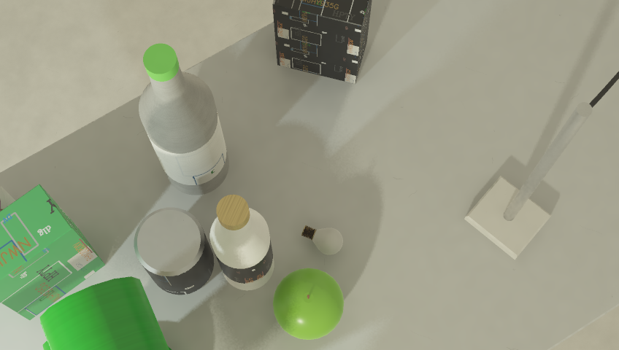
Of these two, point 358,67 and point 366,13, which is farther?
point 358,67

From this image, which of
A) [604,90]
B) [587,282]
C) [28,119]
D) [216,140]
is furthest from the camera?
[28,119]

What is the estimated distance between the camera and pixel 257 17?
200.2cm

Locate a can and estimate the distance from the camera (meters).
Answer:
[174,250], 1.031 meters

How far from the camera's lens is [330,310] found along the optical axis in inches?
41.66

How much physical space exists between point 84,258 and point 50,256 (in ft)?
0.246

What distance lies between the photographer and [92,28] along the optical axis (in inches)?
78.53

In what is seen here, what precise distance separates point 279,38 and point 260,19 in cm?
87.8

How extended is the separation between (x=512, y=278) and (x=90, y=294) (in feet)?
1.705

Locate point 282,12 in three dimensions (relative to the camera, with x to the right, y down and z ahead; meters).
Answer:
(-0.029, -0.176, 1.072)

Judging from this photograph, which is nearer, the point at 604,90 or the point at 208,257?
the point at 604,90

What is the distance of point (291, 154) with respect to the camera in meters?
1.178

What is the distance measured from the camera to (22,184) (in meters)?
1.168

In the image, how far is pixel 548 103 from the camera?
47.14 inches

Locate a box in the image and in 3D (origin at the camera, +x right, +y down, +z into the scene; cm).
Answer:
(322, 36), at (1.4, -15.4, 110.3)

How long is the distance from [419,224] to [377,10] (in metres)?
0.278

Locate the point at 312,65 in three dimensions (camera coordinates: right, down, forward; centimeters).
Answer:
(0.3, -13.1, 118.6)

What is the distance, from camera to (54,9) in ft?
6.589

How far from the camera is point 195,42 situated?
6.512 feet
